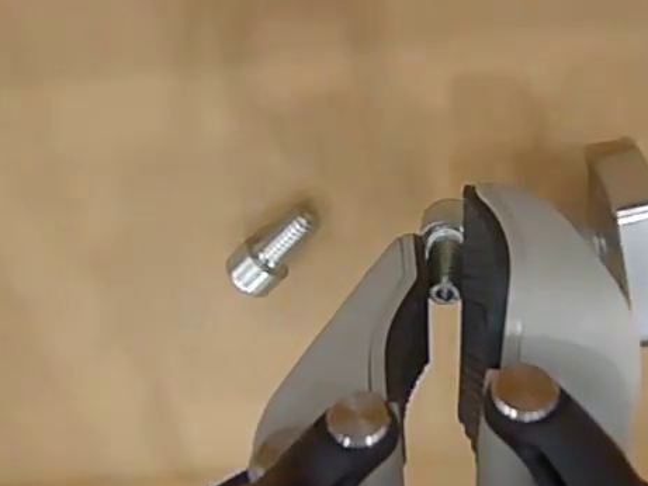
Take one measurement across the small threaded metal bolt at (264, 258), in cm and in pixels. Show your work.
Physical span ≈ 2.4 cm
Endpoints: (235, 285), (315, 215)
Span in pixels = √((315 − 235)² + (285 − 215)²) = 106 px
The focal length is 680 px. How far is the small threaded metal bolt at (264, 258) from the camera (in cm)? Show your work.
Depth = focal length × physical span ÷ span in pixels = 680 × 2.4 ÷ 106 = 15.4 cm
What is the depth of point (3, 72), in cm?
13.8
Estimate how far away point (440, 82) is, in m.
0.137
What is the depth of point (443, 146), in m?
0.145
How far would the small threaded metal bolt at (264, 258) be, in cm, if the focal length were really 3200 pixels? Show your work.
Depth = focal length × physical span ÷ span in pixels = 3200 × 2.4 ÷ 106 = 72.5 cm
